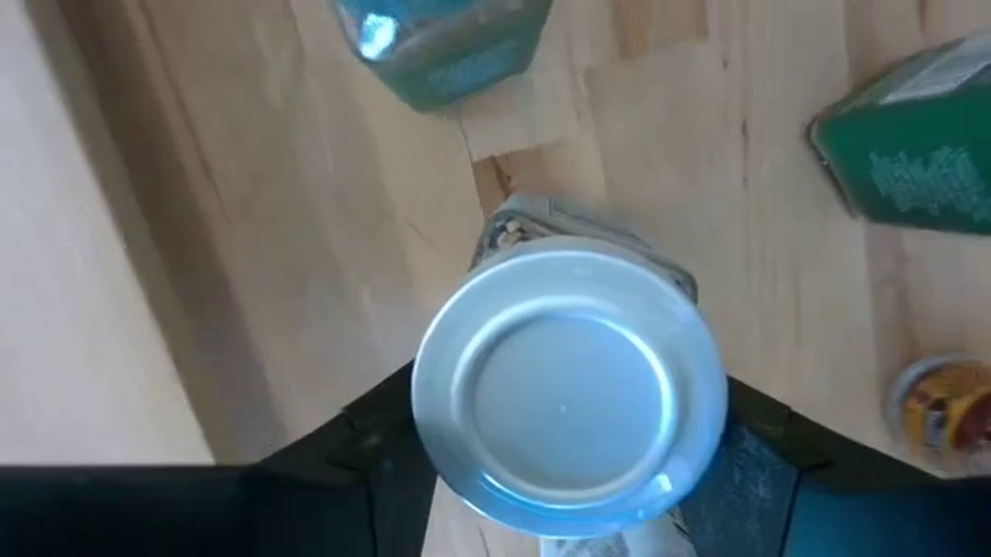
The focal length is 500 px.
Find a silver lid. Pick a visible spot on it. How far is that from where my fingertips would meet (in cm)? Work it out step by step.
Where the fingertips would meet: at (545, 370), depth ≈ 11.0 cm
Silver lid: at (569, 379), depth ≈ 7.2 cm
Forward = object depth - fingertip depth = 7.2 - 11.0 = -3.8 cm
Right of the fingertips ≈ 0.0 cm
Down from the fingertips ≈ -0.5 cm
Straight-line distance = sqrt(forward^2 + right^2 + down^2) = sqrt((-3.8)^2 + 0.0^2 + (-0.5)^2) = 3.8 cm
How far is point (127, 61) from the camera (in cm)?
16.6
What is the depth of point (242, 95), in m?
0.168
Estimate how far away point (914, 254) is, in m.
0.182
